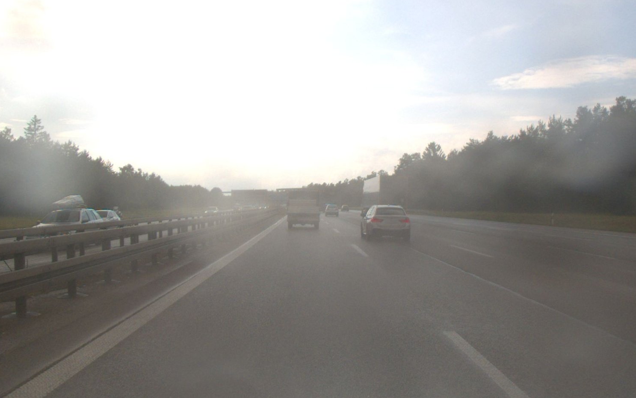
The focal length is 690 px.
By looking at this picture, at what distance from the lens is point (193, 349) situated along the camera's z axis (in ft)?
24.1

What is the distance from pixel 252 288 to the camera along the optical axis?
12581 millimetres

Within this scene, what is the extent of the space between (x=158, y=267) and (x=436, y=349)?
10.7 metres

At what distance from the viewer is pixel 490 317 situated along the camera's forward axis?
9446 mm

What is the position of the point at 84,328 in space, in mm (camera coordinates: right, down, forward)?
(-2903, 1526, 8587)

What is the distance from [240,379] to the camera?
6092 millimetres

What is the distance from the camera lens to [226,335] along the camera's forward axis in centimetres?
806

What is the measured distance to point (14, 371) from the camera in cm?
643

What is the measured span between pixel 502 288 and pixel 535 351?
5722 mm

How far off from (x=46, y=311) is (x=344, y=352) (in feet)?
16.5

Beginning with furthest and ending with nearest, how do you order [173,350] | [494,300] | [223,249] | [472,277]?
[223,249], [472,277], [494,300], [173,350]

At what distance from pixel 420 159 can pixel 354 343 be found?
177ft

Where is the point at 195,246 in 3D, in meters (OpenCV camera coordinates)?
(-4.11, 1.53, 23.20)

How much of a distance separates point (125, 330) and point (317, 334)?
92.7 inches

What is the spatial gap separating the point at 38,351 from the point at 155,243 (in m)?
8.42

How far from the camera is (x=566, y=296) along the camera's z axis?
1165 centimetres

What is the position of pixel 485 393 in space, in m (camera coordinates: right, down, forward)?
(1.39, 1.53, 5.70)

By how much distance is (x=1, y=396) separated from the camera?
570 centimetres

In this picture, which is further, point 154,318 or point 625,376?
point 154,318

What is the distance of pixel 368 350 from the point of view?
7.33 m

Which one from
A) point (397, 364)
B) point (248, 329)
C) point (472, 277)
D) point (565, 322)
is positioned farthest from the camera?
point (472, 277)

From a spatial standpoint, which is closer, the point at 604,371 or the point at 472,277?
the point at 604,371

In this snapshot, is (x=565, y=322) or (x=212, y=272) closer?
(x=565, y=322)
